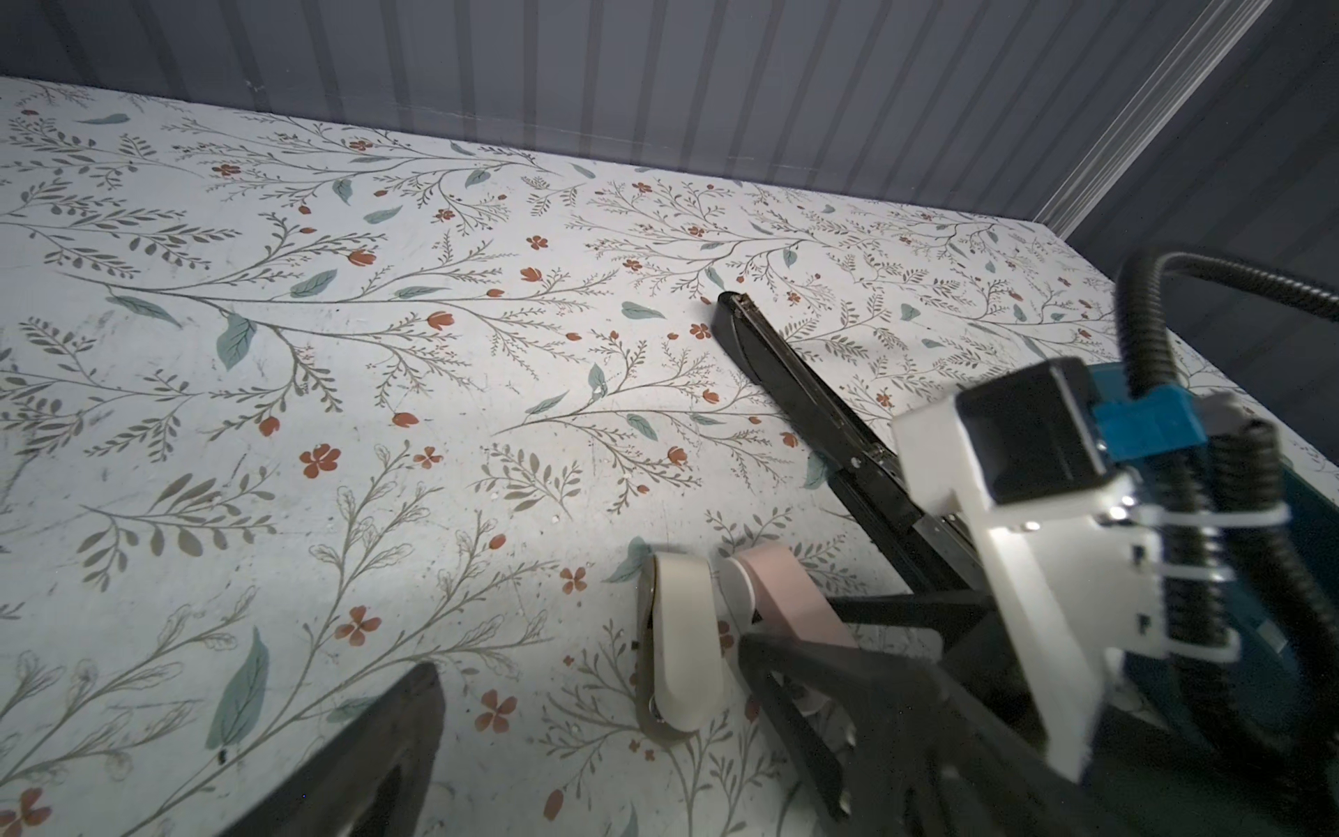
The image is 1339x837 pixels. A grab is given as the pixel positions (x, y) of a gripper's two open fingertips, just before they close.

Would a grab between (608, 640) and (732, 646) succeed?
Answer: Yes

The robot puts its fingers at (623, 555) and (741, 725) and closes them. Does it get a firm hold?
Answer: Yes

